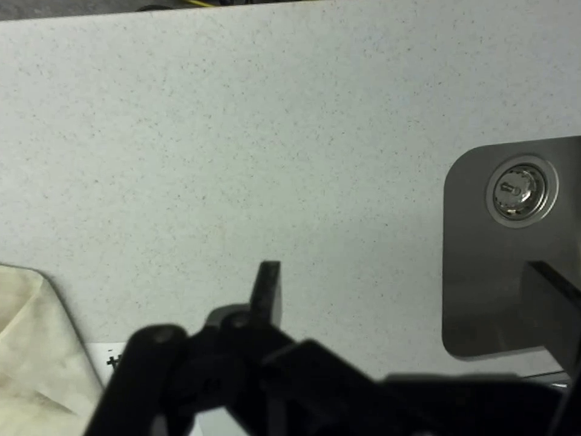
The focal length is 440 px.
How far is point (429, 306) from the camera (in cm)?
52.6
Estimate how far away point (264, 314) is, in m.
0.12
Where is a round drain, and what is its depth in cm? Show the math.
Location: (521, 192)
Endpoints: (486, 191), (557, 191)
Span in pixels = 557 − 486 = 71 px
Physical span ≈ 10.8 cm
Distance from the camera = focal length × physical span / span in pixels = 440 × 10.8 / 71 = 66.9 cm
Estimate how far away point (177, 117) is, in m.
0.43
